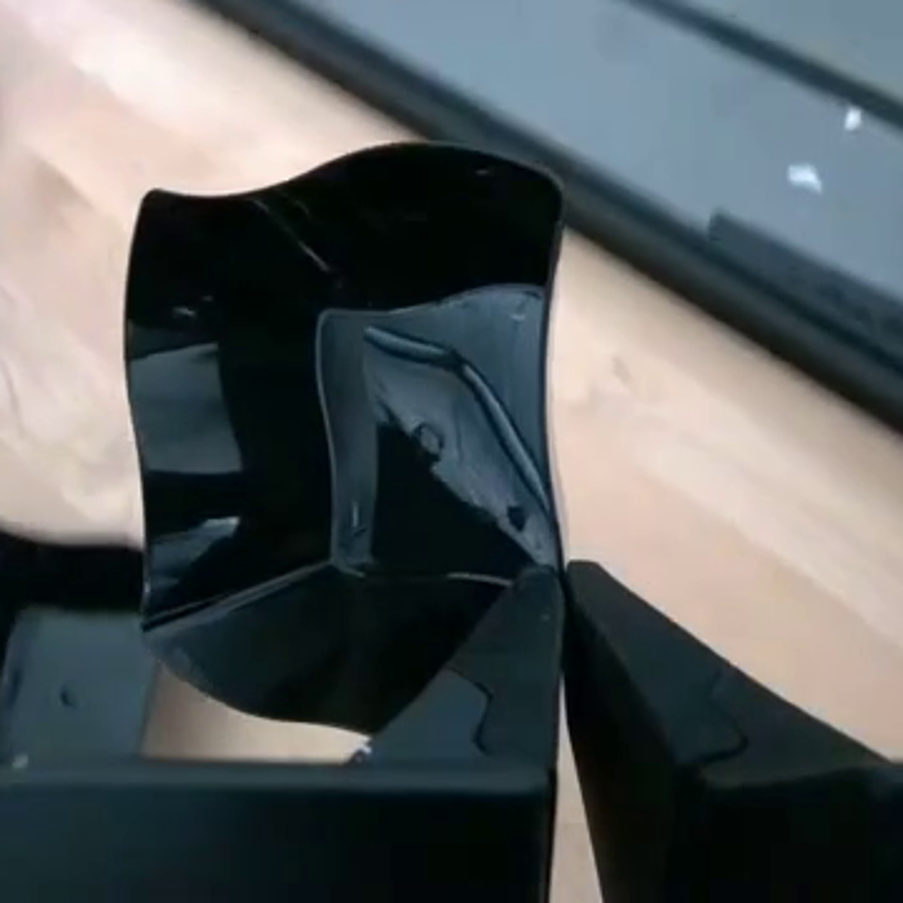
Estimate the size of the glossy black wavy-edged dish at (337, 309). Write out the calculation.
Real size ≈ 9.1 cm
Edges: (343, 159), (343, 726)
Size in the image = 726 − 159 = 567 px
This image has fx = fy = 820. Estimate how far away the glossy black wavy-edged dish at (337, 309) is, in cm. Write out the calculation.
Distance = focal length × real size ÷ size in the image = 820 × 9.1 ÷ 567 = 13.2 cm
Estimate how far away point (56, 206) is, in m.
0.349
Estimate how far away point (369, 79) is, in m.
0.356
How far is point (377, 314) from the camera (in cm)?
13.3
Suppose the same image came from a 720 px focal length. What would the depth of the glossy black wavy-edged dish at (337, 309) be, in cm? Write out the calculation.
Distance = focal length × real size ÷ size in the image = 720 × 9.1 ÷ 567 = 11.6 cm
